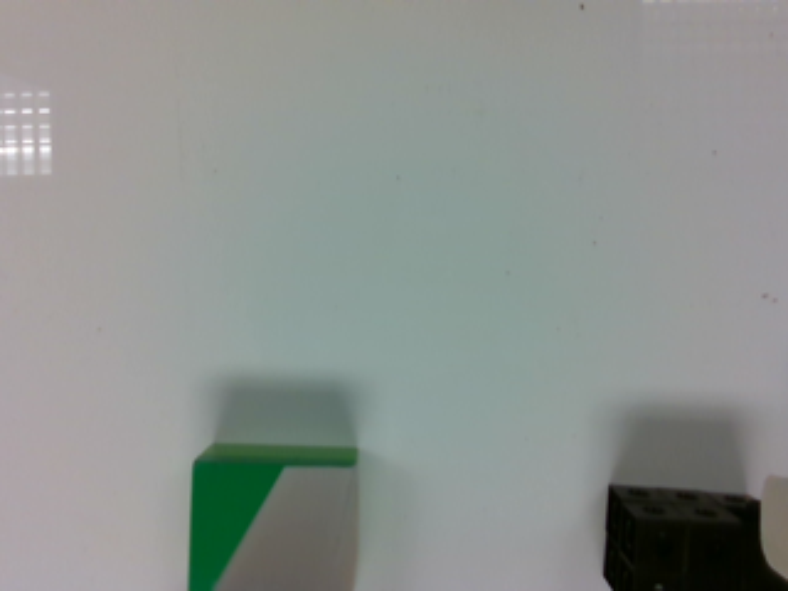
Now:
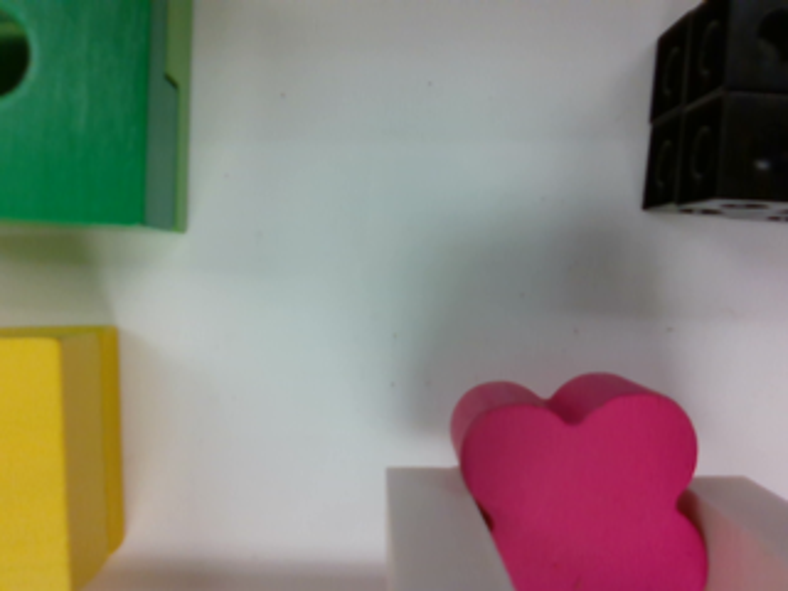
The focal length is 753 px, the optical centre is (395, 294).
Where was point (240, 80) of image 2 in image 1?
[381, 511]
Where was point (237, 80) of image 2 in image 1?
[380, 511]
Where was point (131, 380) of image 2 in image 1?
out of view
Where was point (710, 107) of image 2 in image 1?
[630, 569]
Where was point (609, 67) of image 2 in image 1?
[583, 501]
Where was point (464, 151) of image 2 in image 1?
[504, 546]
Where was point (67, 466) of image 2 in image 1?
out of view
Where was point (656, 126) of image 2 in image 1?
[609, 538]
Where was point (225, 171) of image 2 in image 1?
[373, 559]
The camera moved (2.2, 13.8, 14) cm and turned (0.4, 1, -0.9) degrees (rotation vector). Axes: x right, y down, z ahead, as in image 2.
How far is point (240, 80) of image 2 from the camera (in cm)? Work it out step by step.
Match in image 1: (381, 511)
Lens distortion: small
Without the rotation = (381, 511) rotated by (-0.4, -1, 0.9) degrees = (364, 516)
Parallax in y = 516 − 80 = 436 px
Pixels from centre = 516 − 294 = 222 px
Depth = (focal length × move down − pixels from centre × move ahead) / parallax = (753 × 13.8 − 222 × 14) / 436 = (10391.4 − 3108) / 436 = 7283.4 / 436 = 16.7 cm
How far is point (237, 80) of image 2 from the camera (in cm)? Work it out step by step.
Match in image 1: (380, 511)
Lens distortion: small
Without the rotation = (380, 511) rotated by (-0.4, -1, 0.9) degrees = (363, 516)
Parallax in y = 516 − 80 = 436 px
Pixels from centre = 516 − 294 = 222 px
Depth = (focal length × move down − pixels from centre × move ahead) / parallax = (753 × 13.8 − 222 × 14) / 436 = (10391.4 − 3108) / 436 = 7283.4 / 436 = 16.7 cm
